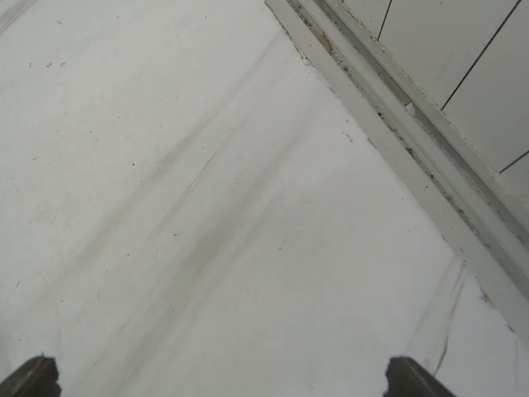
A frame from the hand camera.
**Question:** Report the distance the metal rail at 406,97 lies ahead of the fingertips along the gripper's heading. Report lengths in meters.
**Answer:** 0.213 m.

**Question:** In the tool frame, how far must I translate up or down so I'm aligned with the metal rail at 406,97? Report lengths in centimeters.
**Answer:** 2.0 cm up.

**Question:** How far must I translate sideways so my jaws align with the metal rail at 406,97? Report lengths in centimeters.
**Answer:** 14.7 cm to the right.

